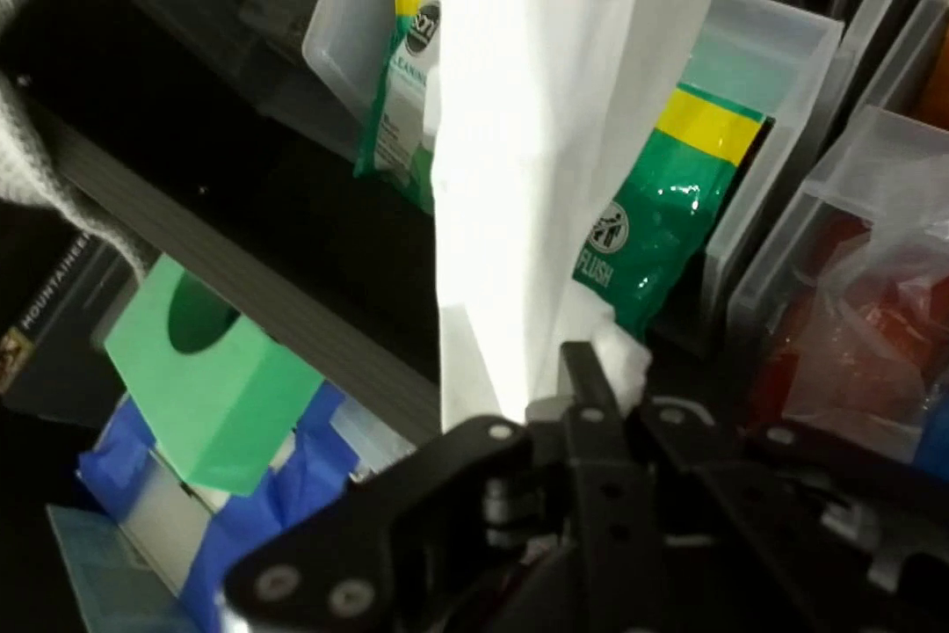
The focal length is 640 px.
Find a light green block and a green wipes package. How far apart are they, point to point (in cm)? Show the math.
Light green block: at (222, 389), depth ≈ 30.2 cm
Green wipes package: at (656, 222), depth ≈ 34.8 cm
Gap across the image ≈ 23.2 cm
Depth gap = 34.8 - 30.2 = 4.6 cm
Straight-line distance = sqrt(gap across the image^2 + depth gap^2) = sqrt(23.2^2 + 4.6^2) = 23.7 cm
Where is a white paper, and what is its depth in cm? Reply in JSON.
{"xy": [559, 67], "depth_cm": 16.0}
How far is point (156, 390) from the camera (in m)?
0.334
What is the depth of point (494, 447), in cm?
11.4
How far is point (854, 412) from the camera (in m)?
0.320
